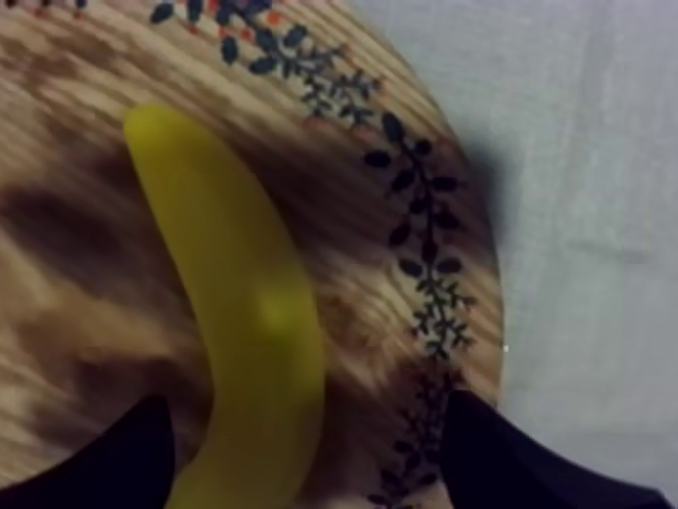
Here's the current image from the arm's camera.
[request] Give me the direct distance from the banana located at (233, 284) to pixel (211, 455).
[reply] 7.1 cm
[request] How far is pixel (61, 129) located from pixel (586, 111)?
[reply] 18.5 cm
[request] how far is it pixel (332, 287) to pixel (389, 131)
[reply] 5.4 cm
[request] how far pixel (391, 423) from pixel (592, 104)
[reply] 13.9 cm
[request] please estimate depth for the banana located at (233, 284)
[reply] 16.9 cm
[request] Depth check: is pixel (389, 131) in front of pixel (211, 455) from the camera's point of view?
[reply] Yes
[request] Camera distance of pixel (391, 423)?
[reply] 18.6 cm
